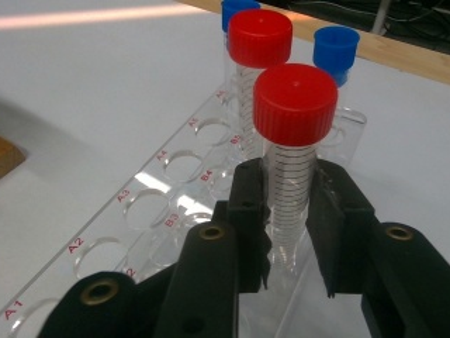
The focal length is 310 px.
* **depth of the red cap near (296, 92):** 6 cm
